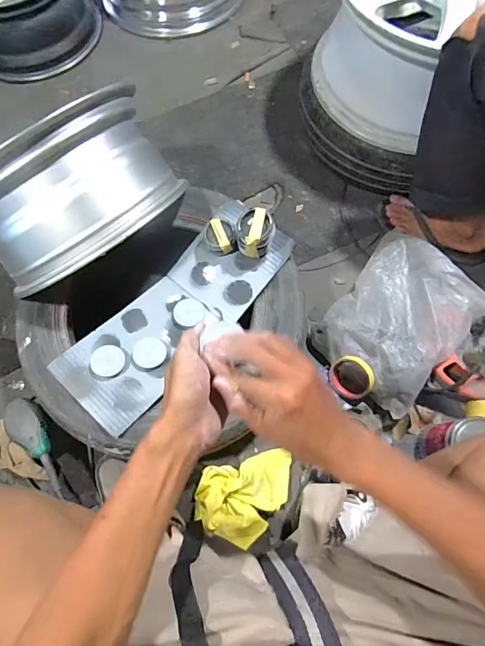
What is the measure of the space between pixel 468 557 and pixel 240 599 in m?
0.205

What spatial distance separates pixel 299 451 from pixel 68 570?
219 millimetres

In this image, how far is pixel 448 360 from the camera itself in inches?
29.70

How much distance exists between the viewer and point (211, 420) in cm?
34.7

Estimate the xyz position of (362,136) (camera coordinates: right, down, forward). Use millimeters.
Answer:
(258, -407, 879)

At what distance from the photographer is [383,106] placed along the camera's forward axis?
2.761 ft

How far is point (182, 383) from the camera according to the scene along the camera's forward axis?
327 millimetres

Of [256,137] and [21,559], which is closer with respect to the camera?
[21,559]

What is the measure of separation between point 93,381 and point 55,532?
289 mm

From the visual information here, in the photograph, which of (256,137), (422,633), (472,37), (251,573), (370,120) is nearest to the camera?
(422,633)

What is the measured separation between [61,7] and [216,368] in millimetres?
1280

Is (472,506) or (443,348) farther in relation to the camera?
(443,348)

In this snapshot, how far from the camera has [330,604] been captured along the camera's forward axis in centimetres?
36.0

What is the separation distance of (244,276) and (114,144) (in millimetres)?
317

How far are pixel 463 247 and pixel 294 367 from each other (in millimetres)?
721

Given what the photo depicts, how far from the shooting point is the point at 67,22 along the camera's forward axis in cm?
111.1

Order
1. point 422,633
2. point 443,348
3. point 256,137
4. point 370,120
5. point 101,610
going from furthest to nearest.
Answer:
point 256,137
point 370,120
point 443,348
point 422,633
point 101,610

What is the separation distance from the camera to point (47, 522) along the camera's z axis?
0.356 m

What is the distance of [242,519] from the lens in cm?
68.3

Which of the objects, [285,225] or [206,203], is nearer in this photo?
[206,203]

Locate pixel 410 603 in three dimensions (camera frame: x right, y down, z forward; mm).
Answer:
(164, 277, 372)

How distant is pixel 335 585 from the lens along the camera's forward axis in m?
0.380

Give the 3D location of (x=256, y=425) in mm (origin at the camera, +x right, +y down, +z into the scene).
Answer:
(11, 98, 353)
